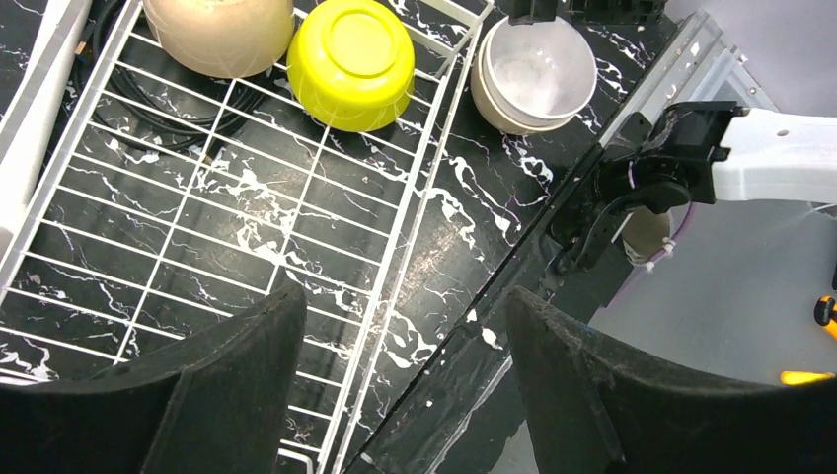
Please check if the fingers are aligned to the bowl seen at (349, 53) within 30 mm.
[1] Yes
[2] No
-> 2
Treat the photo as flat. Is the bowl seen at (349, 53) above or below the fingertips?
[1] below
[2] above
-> 2
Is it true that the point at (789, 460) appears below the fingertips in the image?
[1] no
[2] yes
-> 2
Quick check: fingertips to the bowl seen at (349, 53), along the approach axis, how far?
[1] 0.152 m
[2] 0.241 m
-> 2
